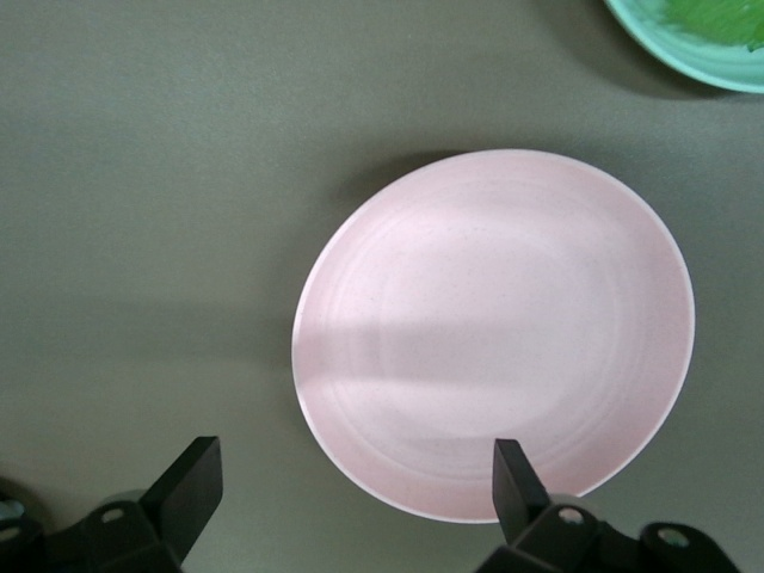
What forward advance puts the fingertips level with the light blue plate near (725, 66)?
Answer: 6cm
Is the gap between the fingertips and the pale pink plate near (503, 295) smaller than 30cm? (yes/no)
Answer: yes
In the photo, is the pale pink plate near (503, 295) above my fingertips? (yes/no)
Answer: yes
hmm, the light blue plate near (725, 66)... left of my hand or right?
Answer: right
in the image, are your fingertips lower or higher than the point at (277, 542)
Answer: higher
